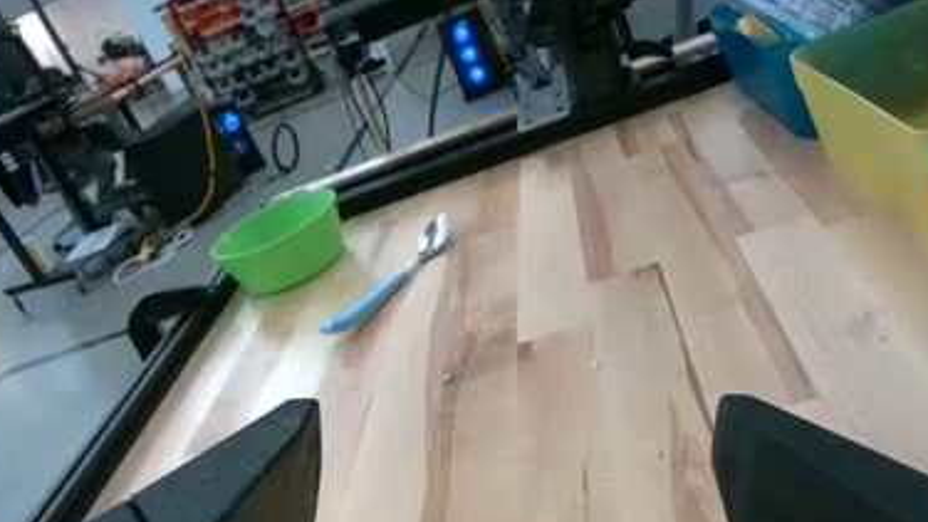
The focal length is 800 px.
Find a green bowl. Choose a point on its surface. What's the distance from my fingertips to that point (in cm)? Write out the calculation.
Where the fingertips would meet: pixel (519, 430), depth ≈ 11.0 cm
Green bowl: pixel (275, 241), depth ≈ 68.1 cm
Ahead = object depth − fingertip depth = 68.1 − 11.0 = 57.1 cm
Right of the fingertips ≈ -15.4 cm
Down from the fingertips ≈ -6.1 cm
Distance = √(ahead² + right² + down²) = √(57.1² + (-15.4)² + (-6.1)²) = 59.5 cm
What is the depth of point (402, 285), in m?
0.603
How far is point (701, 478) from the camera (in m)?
0.315
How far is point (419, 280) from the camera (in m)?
0.599
